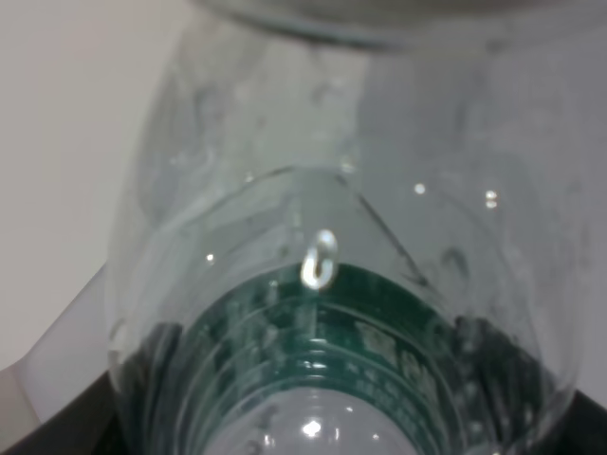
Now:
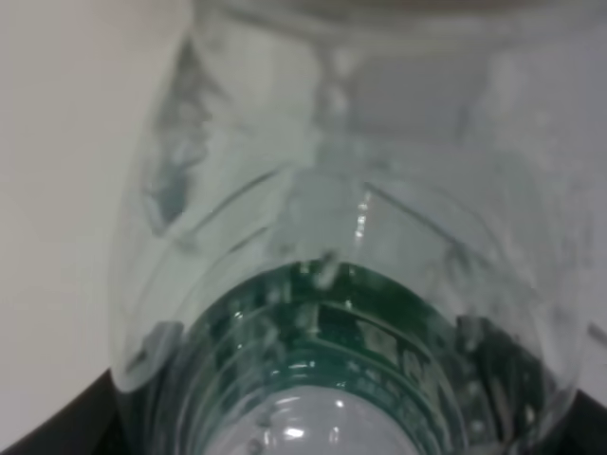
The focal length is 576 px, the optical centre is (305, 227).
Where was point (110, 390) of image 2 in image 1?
on the gripper
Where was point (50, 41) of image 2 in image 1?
out of view
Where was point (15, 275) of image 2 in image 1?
out of view
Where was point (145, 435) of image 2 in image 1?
on the gripper
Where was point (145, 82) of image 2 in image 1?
out of view
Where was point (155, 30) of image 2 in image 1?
out of view
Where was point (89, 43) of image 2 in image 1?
out of view
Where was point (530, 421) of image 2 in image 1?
on the gripper
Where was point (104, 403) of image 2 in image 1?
on the gripper
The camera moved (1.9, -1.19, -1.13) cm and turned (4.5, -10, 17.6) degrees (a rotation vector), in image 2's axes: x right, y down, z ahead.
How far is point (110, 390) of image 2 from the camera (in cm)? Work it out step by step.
In image 1: it moves with the camera, so can't triangulate
Depth by eye ≈ 9.0 cm
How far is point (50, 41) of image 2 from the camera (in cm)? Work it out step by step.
In image 1: out of view, so can't triangulate
Depth by eye ≈ 17.9 cm
